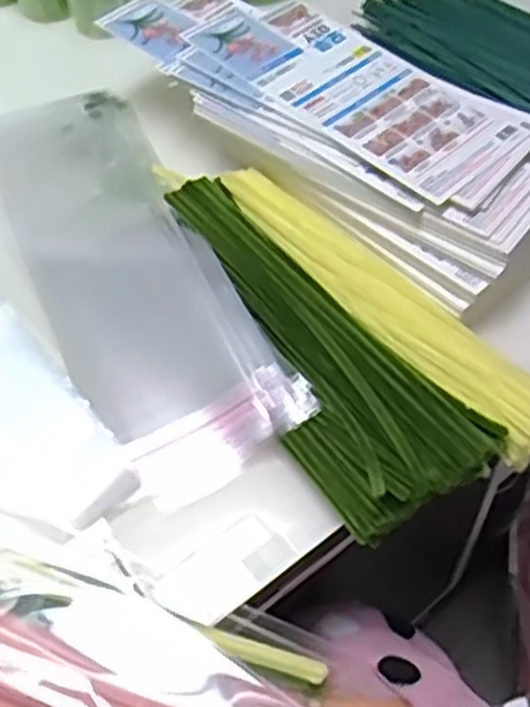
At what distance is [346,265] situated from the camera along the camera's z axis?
22.62 inches

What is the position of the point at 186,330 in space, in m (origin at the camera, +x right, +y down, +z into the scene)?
(-0.053, -0.016, 0.556)

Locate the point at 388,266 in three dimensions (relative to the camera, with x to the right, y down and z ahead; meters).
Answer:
(0.088, -0.062, 0.576)

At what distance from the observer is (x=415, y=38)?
759mm

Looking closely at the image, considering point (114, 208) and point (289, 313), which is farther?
point (114, 208)

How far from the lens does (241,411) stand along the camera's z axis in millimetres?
518

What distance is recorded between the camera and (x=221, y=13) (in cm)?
69.4

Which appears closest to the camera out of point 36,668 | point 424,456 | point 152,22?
point 36,668

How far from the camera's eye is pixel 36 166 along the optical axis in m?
0.683

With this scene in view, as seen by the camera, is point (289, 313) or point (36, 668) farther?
point (289, 313)

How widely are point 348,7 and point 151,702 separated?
2.174 ft

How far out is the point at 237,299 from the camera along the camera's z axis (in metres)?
0.553

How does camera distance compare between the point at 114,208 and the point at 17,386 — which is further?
the point at 114,208

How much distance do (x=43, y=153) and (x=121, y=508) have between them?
348 mm

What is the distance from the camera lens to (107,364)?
55.6cm

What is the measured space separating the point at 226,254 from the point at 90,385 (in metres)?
0.132

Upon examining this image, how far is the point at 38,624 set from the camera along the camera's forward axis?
40.7 centimetres

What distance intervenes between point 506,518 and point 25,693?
68.1 cm

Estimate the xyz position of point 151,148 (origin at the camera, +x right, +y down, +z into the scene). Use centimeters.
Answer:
(-9.8, -17.8, 70.0)

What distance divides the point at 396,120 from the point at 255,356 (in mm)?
218

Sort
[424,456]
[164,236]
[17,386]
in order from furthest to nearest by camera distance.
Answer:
[164,236] > [17,386] > [424,456]

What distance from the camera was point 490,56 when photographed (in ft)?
2.425

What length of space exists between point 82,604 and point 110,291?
245 mm
